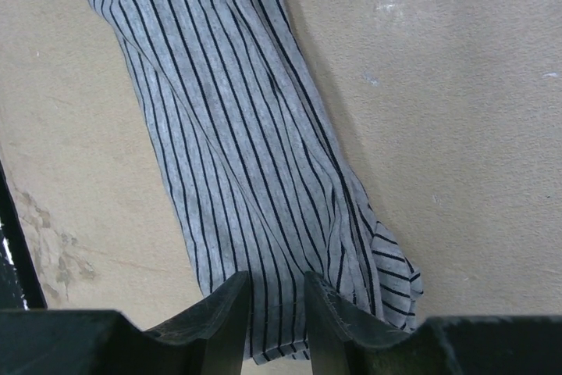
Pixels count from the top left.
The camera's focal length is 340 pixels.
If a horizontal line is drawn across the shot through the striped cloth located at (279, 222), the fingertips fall below it.
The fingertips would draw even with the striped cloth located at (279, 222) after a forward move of 2 centimeters.
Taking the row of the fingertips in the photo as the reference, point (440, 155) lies above it.
